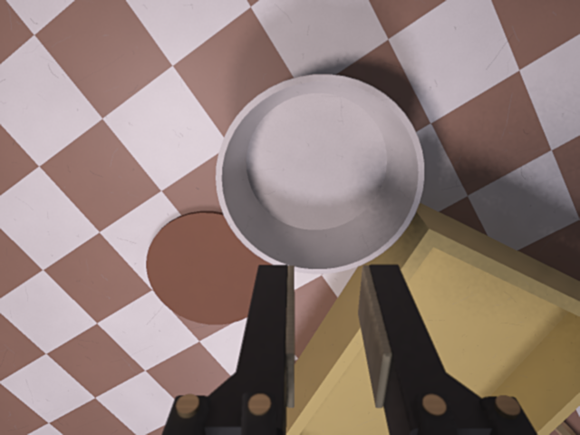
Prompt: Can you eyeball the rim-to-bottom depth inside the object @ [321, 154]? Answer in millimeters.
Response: 33mm

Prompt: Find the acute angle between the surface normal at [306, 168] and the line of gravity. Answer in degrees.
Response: 0 degrees

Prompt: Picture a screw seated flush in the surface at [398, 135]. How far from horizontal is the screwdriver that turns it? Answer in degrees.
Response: 15 degrees

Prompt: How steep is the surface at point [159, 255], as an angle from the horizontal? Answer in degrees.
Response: 0 degrees

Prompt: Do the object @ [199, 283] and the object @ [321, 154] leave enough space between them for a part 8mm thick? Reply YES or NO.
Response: YES

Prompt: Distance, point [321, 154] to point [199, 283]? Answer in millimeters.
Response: 119mm

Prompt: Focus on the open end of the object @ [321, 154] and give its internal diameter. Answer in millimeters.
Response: 98mm

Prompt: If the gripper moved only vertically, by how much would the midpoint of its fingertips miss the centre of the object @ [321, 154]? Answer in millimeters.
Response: 13mm

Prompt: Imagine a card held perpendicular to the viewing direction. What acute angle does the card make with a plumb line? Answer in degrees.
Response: 67 degrees

